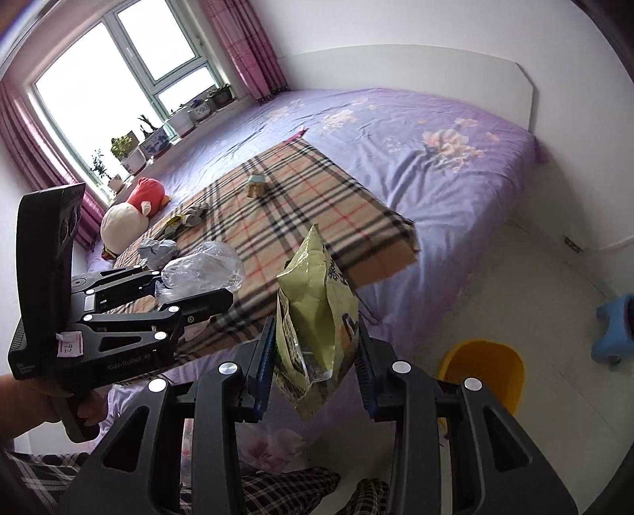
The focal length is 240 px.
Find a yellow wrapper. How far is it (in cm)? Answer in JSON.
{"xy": [317, 306], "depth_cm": 8.8}
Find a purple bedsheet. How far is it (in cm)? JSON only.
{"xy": [450, 165], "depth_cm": 62.1}
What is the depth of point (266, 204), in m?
0.328
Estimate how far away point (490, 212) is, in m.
0.494
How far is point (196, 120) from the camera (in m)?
1.549
